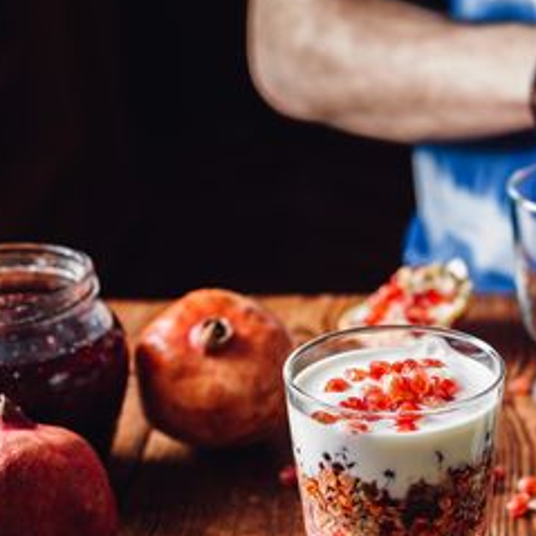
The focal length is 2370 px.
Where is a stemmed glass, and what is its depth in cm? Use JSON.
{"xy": [395, 478], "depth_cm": 89.7}
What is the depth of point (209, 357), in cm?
106.0
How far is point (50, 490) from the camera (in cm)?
93.9
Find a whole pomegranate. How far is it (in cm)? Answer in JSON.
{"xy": [214, 371], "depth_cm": 105.7}
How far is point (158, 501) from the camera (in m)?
1.033
